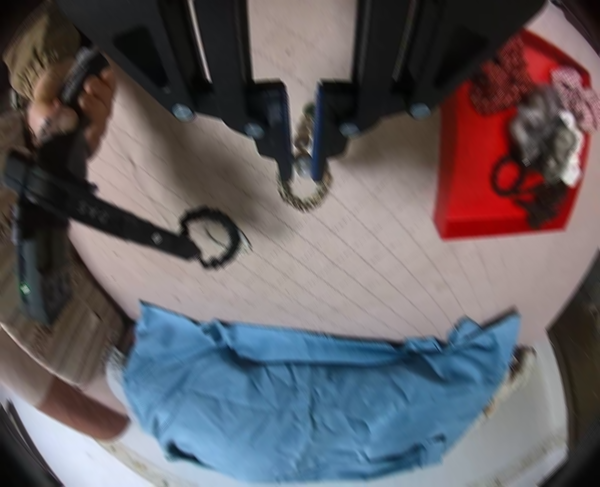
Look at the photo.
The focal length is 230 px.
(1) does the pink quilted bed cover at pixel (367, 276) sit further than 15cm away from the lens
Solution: yes
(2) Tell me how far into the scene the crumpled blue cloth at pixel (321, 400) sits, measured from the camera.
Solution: around 36.8cm
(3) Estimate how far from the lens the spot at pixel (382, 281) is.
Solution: around 31.2cm
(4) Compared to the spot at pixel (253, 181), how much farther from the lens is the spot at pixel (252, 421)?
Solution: around 10.0cm
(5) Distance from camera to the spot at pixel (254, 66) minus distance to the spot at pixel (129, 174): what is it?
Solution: around -8.5cm
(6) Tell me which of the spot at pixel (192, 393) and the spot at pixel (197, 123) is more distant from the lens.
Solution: the spot at pixel (192, 393)
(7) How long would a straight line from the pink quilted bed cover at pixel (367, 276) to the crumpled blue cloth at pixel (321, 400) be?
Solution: around 27.8cm
